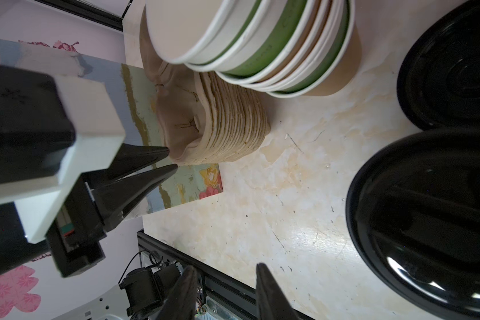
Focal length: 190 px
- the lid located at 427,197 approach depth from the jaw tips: 1.1cm.
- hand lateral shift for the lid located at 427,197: 9.2cm to the right.
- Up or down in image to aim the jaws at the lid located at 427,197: Up.
